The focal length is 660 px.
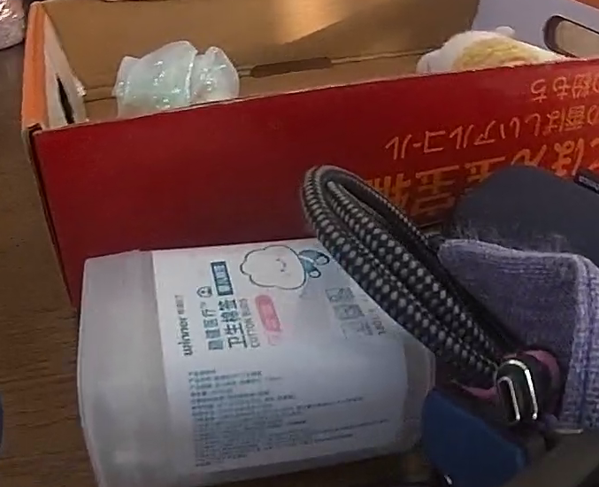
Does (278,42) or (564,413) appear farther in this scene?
(278,42)

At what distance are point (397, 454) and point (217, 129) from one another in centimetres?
11.5

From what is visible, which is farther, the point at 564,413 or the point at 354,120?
the point at 354,120

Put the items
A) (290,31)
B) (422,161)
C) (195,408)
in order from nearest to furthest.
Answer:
(195,408)
(422,161)
(290,31)

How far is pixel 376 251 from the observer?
14.8cm

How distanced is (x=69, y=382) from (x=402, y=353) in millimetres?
108

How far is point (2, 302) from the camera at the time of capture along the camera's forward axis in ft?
0.758

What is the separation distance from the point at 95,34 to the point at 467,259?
12.45 inches

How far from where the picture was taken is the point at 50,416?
18.5cm

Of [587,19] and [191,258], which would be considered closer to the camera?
[191,258]

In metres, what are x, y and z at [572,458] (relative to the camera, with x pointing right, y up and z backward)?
(0.041, -0.031, -0.088)

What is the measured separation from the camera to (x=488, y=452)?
109 mm

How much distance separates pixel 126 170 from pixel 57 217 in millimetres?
29

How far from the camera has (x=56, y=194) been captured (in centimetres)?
20.5

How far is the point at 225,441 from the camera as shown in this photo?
5.63 inches

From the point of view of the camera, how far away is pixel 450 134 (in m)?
0.240

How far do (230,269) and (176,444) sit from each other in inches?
1.91

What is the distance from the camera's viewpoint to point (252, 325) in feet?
0.501

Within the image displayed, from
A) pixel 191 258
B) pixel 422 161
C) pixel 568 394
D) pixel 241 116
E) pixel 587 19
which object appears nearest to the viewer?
pixel 568 394

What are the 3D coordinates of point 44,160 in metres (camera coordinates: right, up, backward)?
(-0.080, 0.026, -0.197)

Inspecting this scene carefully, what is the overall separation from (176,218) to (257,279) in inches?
2.69

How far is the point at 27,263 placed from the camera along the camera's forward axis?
25.2 cm

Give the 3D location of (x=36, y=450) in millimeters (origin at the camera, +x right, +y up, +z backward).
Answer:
(-74, -60, -173)
